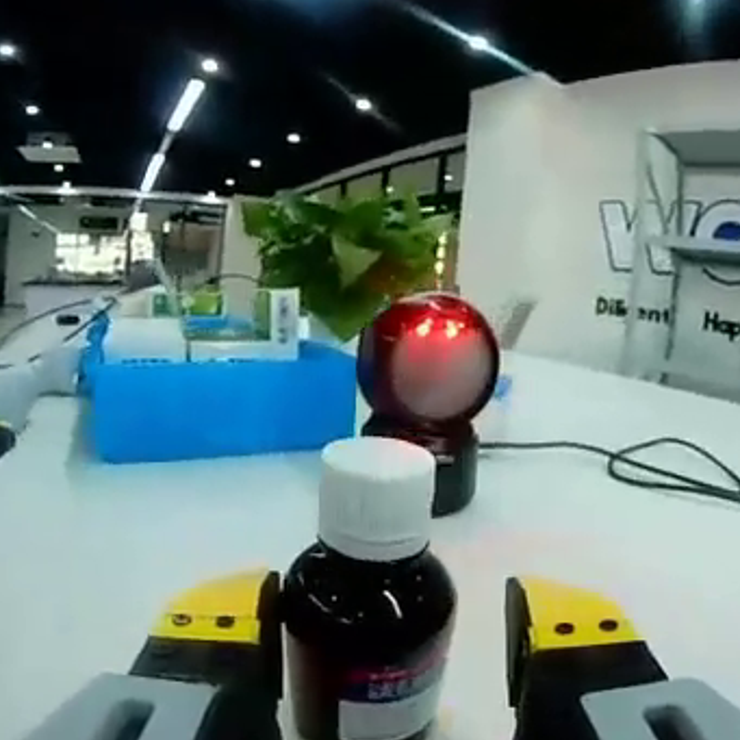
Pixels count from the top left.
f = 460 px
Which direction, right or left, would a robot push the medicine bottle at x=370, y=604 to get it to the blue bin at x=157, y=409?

Left

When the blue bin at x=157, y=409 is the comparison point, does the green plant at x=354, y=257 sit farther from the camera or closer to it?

Farther

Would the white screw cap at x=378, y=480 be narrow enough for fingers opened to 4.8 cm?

Yes

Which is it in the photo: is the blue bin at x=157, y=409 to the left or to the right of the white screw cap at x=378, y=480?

Left

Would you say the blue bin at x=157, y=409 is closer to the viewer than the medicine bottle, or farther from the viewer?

Farther

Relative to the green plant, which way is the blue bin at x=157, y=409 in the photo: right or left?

Left

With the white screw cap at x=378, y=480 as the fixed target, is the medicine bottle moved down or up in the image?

Up

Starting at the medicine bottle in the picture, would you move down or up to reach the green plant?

Up

